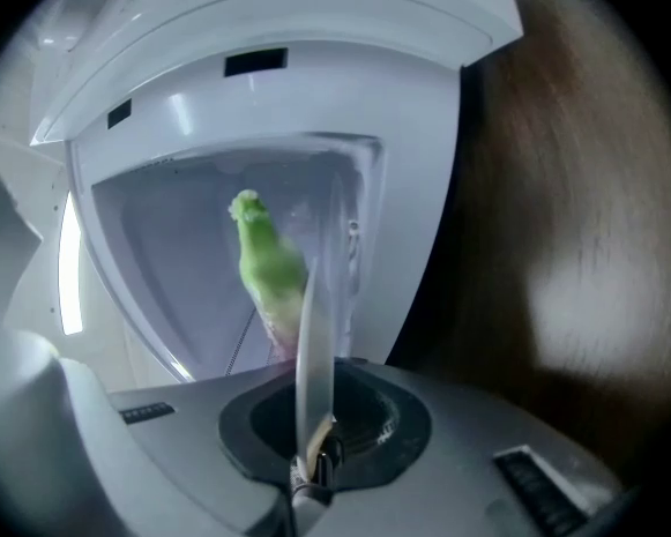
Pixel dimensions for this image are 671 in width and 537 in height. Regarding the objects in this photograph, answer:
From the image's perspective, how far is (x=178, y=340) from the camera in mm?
134

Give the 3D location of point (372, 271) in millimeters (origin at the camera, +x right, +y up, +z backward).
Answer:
(18, -2, -86)

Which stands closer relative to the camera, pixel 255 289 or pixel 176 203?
pixel 255 289

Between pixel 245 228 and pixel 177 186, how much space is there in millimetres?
132

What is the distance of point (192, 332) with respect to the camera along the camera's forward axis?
6.29 inches

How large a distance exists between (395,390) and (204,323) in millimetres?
234

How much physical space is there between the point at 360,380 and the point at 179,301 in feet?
0.632

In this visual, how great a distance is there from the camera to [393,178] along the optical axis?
0.208ft

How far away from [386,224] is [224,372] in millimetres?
288

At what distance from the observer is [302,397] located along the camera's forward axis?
68 millimetres

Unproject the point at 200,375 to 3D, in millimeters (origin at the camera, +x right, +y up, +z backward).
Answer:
(-163, -131, -158)

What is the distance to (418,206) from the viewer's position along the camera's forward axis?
0.226 feet

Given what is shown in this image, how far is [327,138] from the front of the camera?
60 millimetres

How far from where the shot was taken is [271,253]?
0.091 metres

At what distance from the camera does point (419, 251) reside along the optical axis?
0.261 ft

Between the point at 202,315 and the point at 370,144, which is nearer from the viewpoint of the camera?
the point at 370,144

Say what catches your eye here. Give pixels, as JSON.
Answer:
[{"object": "plate", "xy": [310, 325]}]

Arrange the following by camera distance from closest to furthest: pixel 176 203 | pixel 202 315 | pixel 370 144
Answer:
pixel 370 144 < pixel 176 203 < pixel 202 315
